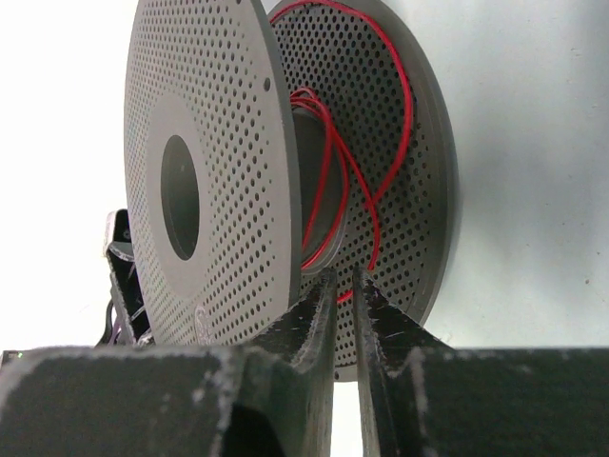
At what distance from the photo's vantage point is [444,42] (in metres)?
0.14

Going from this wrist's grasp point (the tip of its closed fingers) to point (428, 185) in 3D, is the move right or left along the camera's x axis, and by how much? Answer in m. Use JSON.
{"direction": "right", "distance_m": 0.032}

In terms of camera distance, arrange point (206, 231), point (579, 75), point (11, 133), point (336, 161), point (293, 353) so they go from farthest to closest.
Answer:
point (11, 133)
point (336, 161)
point (206, 231)
point (579, 75)
point (293, 353)

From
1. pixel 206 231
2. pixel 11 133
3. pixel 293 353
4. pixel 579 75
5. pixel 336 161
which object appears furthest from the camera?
pixel 11 133

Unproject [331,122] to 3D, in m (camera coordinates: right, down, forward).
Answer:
(0.013, -0.051, 0.195)

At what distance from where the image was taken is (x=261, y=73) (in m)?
0.11

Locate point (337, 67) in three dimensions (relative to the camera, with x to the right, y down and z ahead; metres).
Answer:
(0.015, -0.074, 0.188)

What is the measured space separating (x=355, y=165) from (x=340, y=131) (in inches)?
0.75

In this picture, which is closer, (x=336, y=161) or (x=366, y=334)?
(x=366, y=334)

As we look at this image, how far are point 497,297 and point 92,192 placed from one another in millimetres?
612

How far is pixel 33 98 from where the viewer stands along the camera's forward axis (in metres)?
0.58

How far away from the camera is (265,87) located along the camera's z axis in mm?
112

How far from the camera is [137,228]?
237mm

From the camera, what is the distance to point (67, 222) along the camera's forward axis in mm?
606

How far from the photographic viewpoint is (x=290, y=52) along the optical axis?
214 millimetres

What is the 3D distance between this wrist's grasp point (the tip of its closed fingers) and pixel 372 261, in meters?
0.04

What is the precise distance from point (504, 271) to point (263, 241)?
8.0 cm

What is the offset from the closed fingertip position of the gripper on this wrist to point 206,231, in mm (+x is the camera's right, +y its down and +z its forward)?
(-51, -17, 9)

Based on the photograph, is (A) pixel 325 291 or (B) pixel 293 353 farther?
(A) pixel 325 291

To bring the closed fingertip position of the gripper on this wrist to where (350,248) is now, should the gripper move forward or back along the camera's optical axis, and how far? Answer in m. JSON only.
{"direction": "forward", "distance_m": 0.045}

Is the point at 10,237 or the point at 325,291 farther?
the point at 10,237

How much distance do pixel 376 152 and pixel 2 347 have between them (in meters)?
0.62

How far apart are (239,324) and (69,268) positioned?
22.11 inches

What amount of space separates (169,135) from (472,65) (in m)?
0.12

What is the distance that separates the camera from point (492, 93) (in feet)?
0.41

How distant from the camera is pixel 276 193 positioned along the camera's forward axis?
0.12 meters

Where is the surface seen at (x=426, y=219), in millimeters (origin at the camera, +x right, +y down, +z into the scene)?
(47, -4, 154)
